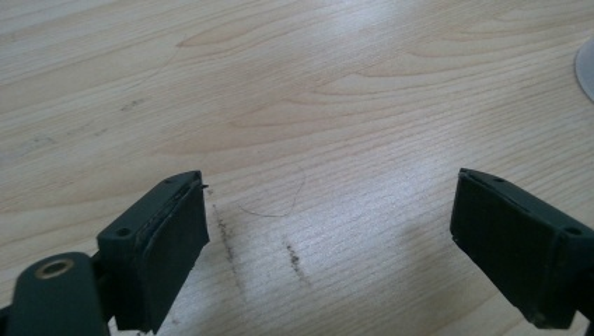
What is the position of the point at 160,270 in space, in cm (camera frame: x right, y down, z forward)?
(-3.1, 2.3, 6.8)

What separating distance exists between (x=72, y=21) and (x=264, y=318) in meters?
0.18

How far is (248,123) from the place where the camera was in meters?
0.13

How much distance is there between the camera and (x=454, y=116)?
0.14 meters

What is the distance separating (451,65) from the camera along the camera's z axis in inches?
5.78

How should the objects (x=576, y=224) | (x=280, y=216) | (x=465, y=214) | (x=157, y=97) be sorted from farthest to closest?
(x=157, y=97)
(x=280, y=216)
(x=465, y=214)
(x=576, y=224)

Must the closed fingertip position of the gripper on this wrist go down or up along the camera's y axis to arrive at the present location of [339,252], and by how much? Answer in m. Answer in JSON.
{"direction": "down", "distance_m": 0.023}

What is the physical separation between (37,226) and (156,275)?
82 mm

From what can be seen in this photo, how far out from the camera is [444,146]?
129mm

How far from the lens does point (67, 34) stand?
154mm

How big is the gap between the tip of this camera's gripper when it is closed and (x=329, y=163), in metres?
0.02

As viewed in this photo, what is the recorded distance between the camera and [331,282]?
10.7 centimetres

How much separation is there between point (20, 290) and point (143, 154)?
0.258 ft

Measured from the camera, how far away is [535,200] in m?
0.07

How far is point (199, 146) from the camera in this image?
0.13 meters

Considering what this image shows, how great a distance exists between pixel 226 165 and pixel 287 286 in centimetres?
5.3

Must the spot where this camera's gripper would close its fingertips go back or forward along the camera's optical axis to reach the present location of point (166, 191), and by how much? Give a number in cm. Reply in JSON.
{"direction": "back", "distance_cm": 3.3}

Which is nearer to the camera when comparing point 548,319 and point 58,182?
point 548,319

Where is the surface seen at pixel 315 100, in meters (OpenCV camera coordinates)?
(0.008, -0.031, 0.138)

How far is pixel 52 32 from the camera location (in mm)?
155

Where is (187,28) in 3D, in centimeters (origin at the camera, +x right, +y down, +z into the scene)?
(-5.7, -7.2, 15.6)

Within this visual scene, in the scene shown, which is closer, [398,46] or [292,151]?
[292,151]

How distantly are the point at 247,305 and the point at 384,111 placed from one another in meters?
0.10

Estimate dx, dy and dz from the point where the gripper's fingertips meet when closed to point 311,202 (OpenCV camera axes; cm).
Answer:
(-0.4, 0.6, 0.5)

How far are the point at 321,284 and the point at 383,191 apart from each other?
4.3cm

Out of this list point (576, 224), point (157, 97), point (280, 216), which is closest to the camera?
point (576, 224)

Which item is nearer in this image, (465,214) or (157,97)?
(465,214)
